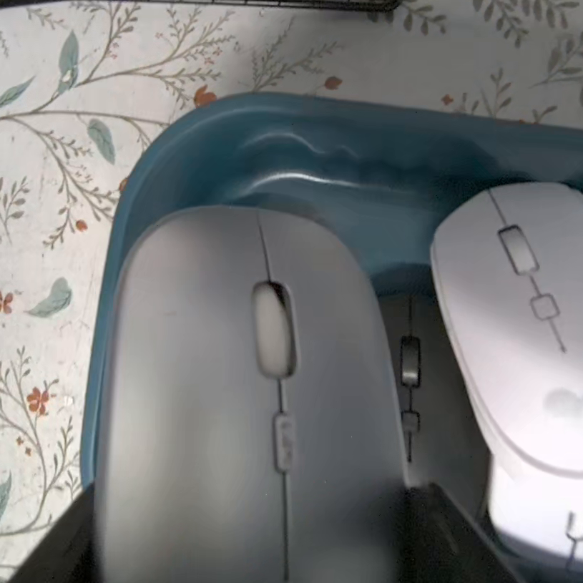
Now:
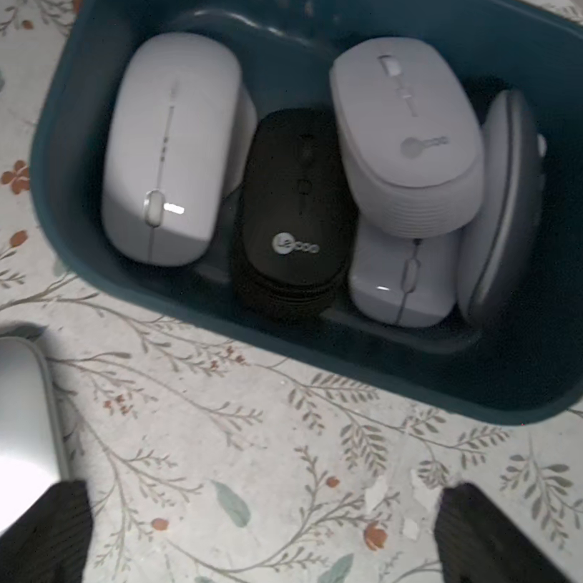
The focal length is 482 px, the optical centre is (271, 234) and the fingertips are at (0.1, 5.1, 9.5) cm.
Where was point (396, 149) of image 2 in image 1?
[539, 405]
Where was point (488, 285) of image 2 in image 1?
out of view
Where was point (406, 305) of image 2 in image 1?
[577, 553]
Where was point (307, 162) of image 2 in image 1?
[413, 383]
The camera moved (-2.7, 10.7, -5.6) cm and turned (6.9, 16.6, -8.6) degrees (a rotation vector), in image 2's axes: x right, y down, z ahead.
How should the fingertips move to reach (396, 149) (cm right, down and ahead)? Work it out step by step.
In image 1: (539, 405)
Lens distortion: small
Without the rotation = (539, 405) rotated by (-6.9, -16.6, 8.6) degrees = (357, 479)
Disparity in y = 479 - 149 = 330 px
Pixels from centre = 479 - 234 = 245 px
Depth = (focal length * move down - pixels from centre * move ahead) / disparity = (482 * 10.7 - 245 * (-5.6)) / 330 = (5157.4 - (-1372)) / 330 = 6529.4 / 330 = 19.8 cm
Right of the camera: about 5.1 cm
Down from the camera: about -3.3 cm
Offset = (right, down, depth) - fingertips = (5.1, -3.3, 19.8) - (0.1, 5.1, 9.5) = (5.0, -8.4, 10.3) cm
Would closing now pinch that exact spot? no
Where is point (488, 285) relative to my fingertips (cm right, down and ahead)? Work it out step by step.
In image 1: out of view, so can't triangulate
Depth: about 21.4 cm
Right of the camera: about 9.7 cm
Down from the camera: about 2.1 cm
Offset = (right, down, depth) - fingertips = (9.7, 2.1, 21.4) - (0.1, 5.1, 9.5) = (9.6, -3.0, 11.9) cm
Would closing now pinch that exact spot? no
